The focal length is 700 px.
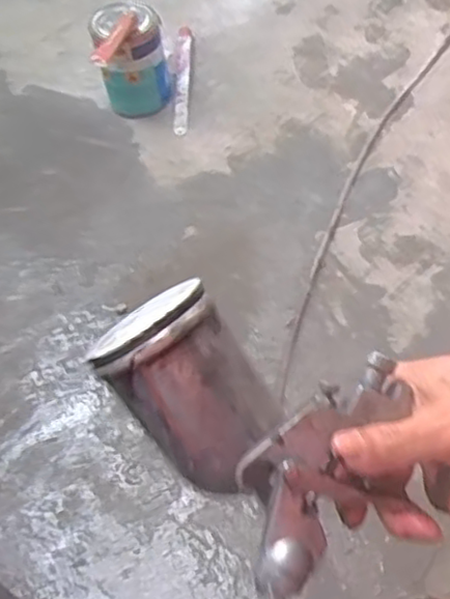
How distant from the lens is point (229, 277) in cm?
143.7

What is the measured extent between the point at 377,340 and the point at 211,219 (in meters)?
0.454

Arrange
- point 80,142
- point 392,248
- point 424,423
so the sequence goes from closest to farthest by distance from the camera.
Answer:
point 424,423
point 392,248
point 80,142

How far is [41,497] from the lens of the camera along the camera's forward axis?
1200 millimetres

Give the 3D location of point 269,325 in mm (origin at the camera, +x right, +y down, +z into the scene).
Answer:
(86, 53, 1365)

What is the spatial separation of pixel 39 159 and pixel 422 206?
88.7 cm

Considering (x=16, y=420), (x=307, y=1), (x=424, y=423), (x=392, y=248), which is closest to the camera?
(x=424, y=423)

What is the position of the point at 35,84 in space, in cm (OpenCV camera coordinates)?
(-48.2, -54.5, 184.6)

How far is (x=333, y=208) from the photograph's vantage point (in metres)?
1.533

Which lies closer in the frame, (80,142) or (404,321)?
(404,321)

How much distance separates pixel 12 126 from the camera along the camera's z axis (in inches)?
68.97

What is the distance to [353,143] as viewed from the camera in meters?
1.656

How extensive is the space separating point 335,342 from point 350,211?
34.1 cm

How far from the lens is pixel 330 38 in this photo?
73.92 inches

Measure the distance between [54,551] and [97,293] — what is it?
515 mm

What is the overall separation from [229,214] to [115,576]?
788 mm

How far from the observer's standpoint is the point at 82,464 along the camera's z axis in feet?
4.054

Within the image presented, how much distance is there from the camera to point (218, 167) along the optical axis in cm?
163.6

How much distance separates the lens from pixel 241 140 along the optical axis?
5.557 feet

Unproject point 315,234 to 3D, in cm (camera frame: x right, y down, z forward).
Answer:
(19.3, -13.6, 149.5)

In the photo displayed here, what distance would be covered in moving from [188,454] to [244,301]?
1.031 metres

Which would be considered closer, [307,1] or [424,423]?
[424,423]

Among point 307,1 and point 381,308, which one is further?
point 307,1
